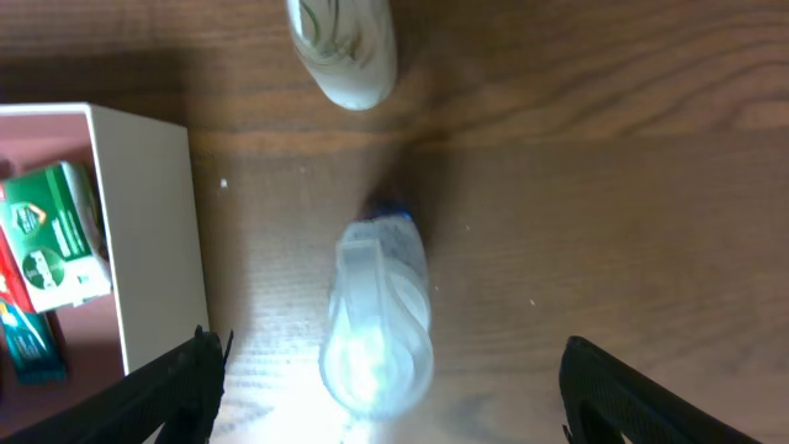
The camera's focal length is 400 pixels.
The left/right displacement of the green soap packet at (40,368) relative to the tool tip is 250 millimeters left.
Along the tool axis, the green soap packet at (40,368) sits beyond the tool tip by 139 millimeters.
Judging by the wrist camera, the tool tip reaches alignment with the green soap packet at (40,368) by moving down.
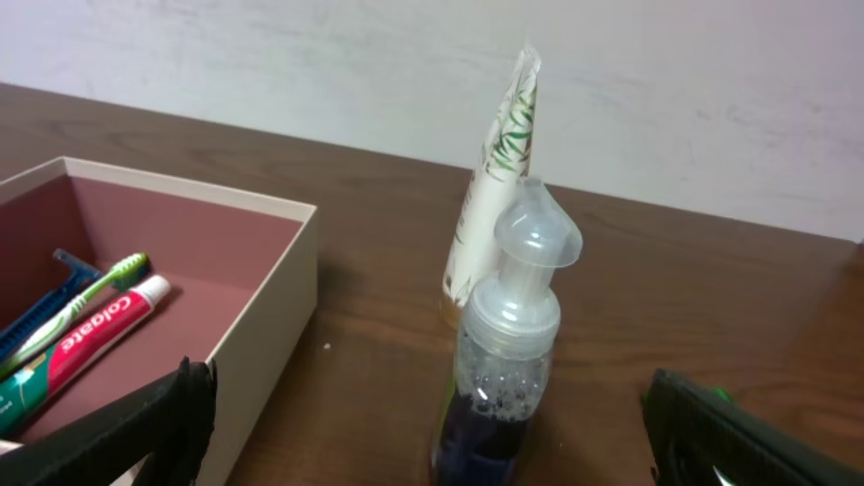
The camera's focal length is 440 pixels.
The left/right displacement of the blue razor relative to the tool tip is 255 millimeters left.
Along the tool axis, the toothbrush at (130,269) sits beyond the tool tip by 215 millimeters.
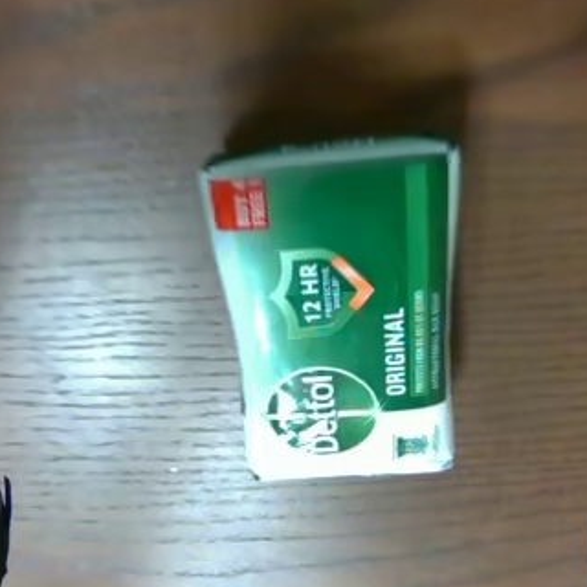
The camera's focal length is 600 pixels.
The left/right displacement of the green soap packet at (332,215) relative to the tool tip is 7 millimeters right.
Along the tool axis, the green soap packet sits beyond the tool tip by 52 millimeters.
